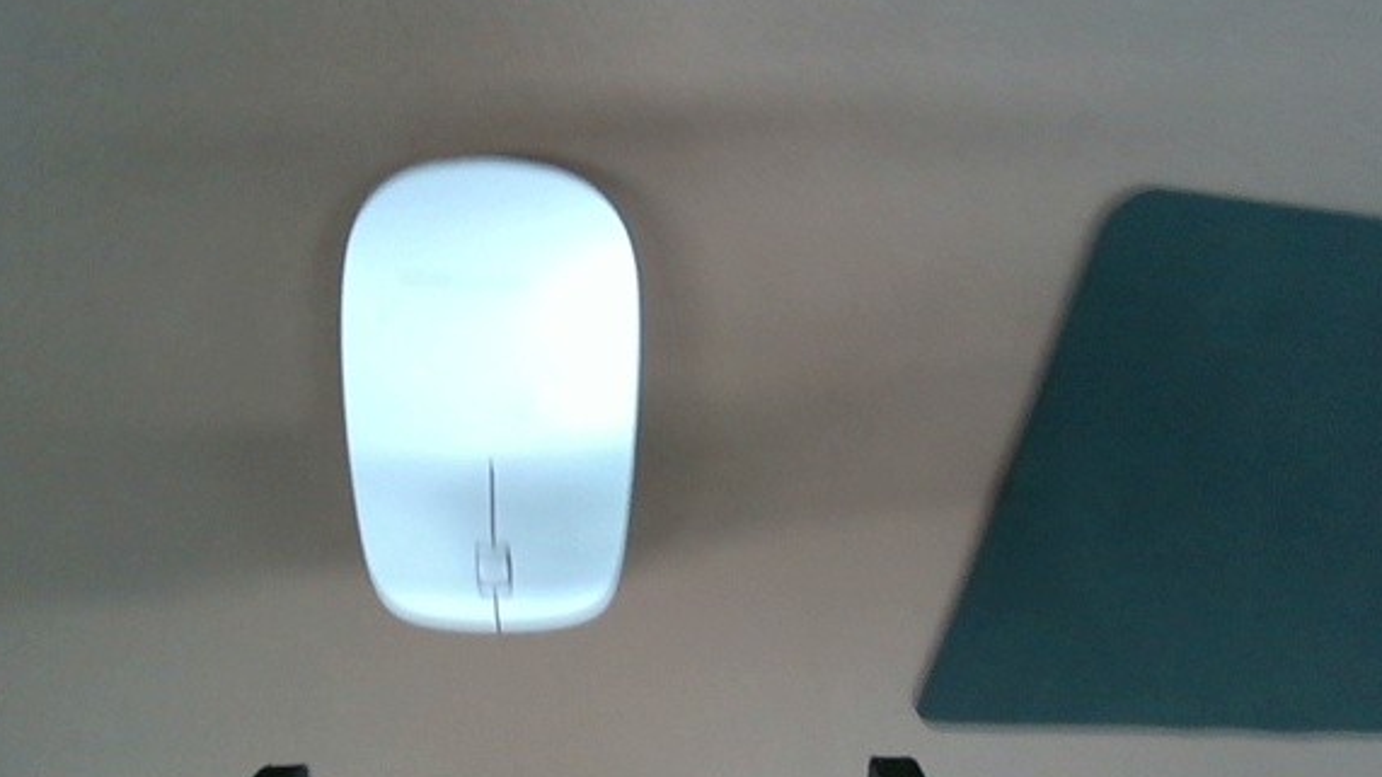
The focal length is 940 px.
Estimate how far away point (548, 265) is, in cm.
18.8
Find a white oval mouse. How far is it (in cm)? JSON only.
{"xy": [492, 291], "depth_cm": 18.8}
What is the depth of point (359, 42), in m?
0.174
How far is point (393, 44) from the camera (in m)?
0.175
